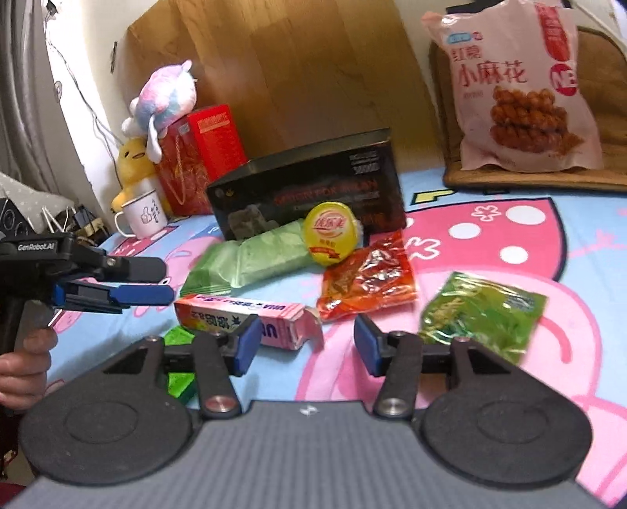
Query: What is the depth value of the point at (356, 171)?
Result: 24.5 centimetres
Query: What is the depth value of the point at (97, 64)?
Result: 59.5 centimetres
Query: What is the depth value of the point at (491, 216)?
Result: 22.8 centimetres
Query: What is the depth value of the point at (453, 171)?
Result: 35.6 centimetres
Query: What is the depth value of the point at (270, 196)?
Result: 28.0 centimetres
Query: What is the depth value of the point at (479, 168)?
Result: 32.6 centimetres
